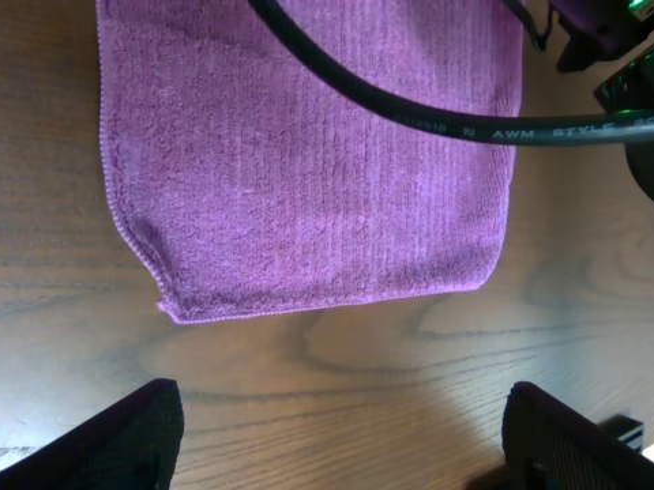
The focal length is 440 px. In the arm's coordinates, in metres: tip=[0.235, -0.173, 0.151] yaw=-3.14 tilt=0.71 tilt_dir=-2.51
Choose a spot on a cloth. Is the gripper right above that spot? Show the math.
Cloth: at (297, 206)
Going straight down, the gripper lands at: (157, 293)
Offset right in the picture ~ 0.081 m
Offset up in the picture ~ 0.047 m
Picture right, in the arm's axes = (cos(yaw), sin(yaw)) = (cos(-3.14), sin(-3.14)) = (-1.000, -0.002)
Picture up, in the arm's axes = (-sin(yaw), cos(yaw)) = (0.002, -1.000)
Move = offset right * picture right + offset up * picture up = 0.081 * (-1.000, -0.002) + 0.047 * (0.002, -1.000) = (-0.081, -0.047) m
New position = tip + move = (0.235, -0.173) + (-0.081, -0.047) = (0.154, -0.220) m
Length of the move = sqrt((-0.081)**2 + (-0.047)**2) = 0.094 m
Lined up (within 0.02 m)? 0.094 >= 0.02, so no
